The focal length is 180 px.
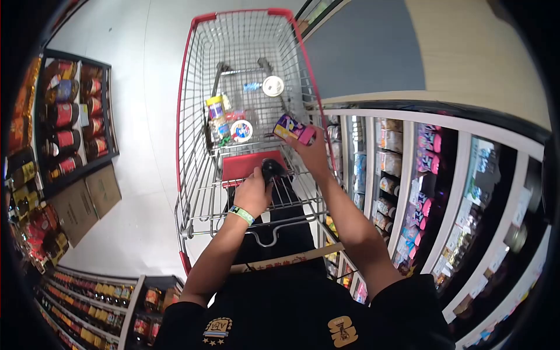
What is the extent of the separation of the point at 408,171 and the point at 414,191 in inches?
3.21

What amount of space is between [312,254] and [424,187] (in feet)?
1.724

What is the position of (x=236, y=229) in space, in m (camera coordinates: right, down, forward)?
(-0.103, 0.110, 0.370)

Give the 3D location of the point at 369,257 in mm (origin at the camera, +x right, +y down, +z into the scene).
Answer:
(178, 165, 319)

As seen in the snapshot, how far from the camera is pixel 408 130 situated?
1.598 ft

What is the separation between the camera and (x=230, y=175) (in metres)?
0.584

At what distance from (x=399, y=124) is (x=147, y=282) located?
2.519 metres

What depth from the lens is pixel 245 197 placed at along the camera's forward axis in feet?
1.331

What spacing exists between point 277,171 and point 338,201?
185 millimetres

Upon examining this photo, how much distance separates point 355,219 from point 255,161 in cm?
41.1

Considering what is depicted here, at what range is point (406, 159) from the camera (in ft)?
1.738

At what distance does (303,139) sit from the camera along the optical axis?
17.62 inches

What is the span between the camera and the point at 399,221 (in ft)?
1.997

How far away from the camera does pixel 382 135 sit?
2.190 feet

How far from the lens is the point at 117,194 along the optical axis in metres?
1.045

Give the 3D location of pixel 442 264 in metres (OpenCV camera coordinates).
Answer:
(0.581, 0.317, 0.406)

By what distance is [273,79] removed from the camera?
0.720 meters

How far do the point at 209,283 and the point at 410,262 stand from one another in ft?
2.715
